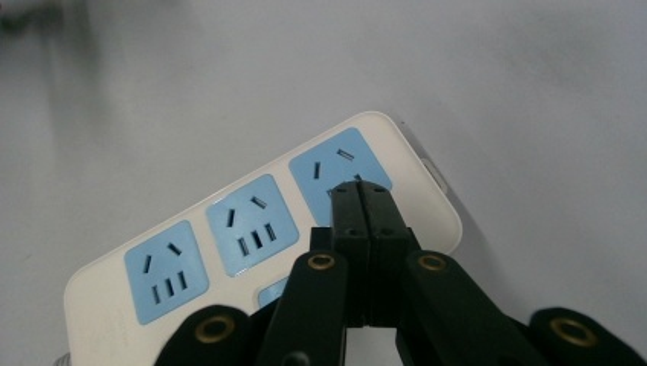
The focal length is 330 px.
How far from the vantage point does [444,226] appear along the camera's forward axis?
12.4 cm

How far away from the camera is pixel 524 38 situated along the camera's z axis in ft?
0.574

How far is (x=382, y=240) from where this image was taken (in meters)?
0.069

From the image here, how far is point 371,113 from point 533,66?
0.308ft

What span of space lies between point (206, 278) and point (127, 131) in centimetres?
13.2

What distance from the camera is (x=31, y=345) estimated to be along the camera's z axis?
17.5 cm

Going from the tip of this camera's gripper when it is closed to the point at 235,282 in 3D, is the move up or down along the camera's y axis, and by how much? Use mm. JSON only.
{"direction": "down", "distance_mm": 34}

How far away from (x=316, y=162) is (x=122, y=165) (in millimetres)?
136

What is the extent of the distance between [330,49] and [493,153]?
0.362 ft

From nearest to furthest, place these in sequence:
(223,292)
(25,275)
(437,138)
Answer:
1. (223,292)
2. (437,138)
3. (25,275)

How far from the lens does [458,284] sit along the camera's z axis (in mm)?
60

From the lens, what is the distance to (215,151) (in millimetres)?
193

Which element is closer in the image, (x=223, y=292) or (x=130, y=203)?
(x=223, y=292)

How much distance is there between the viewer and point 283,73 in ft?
0.662

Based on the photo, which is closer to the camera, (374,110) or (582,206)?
(582,206)

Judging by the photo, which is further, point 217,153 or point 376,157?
point 217,153

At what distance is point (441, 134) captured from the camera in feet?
0.546

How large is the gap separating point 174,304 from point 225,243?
0.031 meters

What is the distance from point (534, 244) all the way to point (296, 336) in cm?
13.2

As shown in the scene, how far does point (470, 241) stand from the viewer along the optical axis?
0.481ft

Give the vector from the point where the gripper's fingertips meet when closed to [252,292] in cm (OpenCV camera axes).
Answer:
(-3.6, 3.6, 1.8)

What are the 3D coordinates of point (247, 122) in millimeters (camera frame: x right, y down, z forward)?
(-44, -35, 195)

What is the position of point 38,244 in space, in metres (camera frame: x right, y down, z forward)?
(-0.170, 0.037, 0.197)

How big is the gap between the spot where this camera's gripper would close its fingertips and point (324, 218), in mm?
24

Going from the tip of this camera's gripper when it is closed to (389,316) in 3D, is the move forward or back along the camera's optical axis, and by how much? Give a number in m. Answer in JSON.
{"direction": "back", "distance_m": 0.040}

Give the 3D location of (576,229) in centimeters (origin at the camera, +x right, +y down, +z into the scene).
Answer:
(10.7, 2.0, 13.9)

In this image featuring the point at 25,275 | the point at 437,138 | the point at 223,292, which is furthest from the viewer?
the point at 25,275
